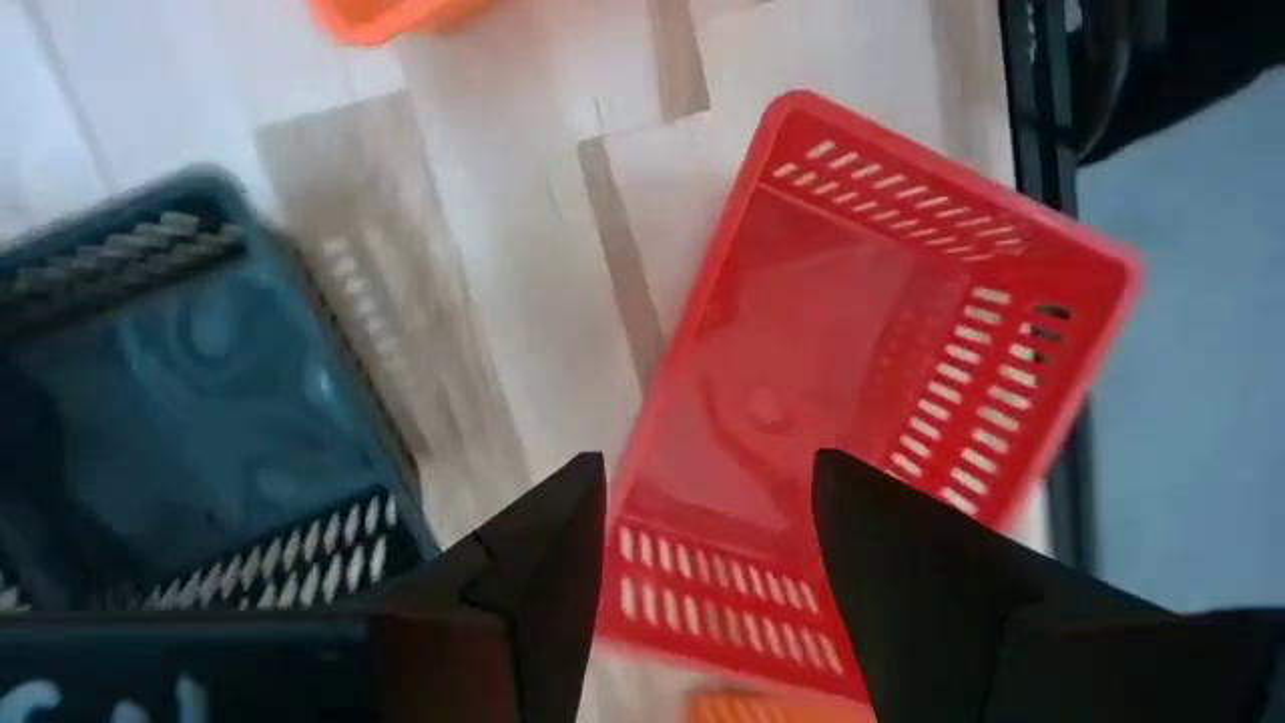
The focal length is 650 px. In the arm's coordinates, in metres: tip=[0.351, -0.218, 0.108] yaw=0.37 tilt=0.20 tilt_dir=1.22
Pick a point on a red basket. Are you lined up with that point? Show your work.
Red basket: pixel (854, 382)
Where the gripper would land: (637, 362)
Gap right in the picture: about 0.070 m
Gap up in the picture: about -0.007 m
Picture right, in the arm's axes = (cos(yaw), sin(yaw)) = (cos(0.37), sin(0.37)) = (0.932, 0.362)
Picture up, in the arm's axes = (-sin(yaw), cos(yaw)) = (-0.362, 0.932)
Move = gap right * picture right + gap up * picture up = 0.070 * (0.932, 0.362) + (-0.007) * (-0.362, 0.932) = (0.068, 0.019) m
Target = tip + move = (0.351, -0.218) + (0.068, 0.019) = (0.419, -0.199) m
Length of the move = sqrt(0.068^2 + 0.019^2) = 0.071 m
Lined up (within 0.02 m)? 0.071 >= 0.02, so no
